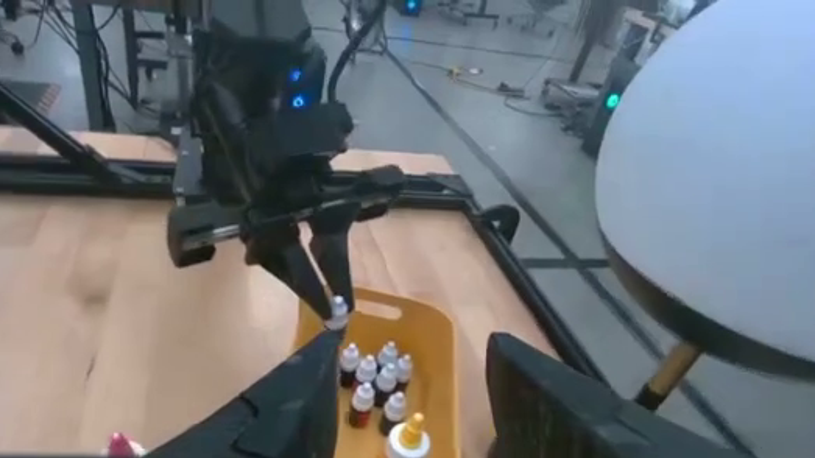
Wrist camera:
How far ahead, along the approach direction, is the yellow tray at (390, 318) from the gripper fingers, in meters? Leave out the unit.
0.372
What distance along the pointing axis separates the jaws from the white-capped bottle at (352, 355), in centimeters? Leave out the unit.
30.7
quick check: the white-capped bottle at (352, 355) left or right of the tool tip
left
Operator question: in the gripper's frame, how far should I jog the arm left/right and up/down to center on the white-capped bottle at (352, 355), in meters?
left: 0.017, then down: 0.169
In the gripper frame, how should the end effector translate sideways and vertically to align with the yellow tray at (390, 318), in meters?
right: 0.020, then down: 0.162
